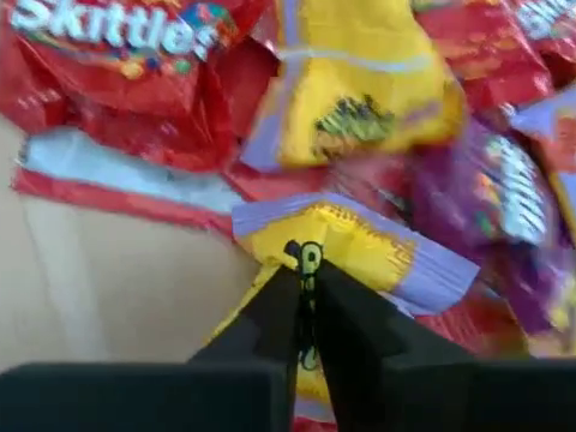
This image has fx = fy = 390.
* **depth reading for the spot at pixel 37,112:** 11 cm
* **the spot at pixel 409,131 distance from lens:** 12 cm
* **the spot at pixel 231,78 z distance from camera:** 11 cm
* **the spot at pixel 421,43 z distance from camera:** 11 cm
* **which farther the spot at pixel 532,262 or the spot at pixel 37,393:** The spot at pixel 532,262
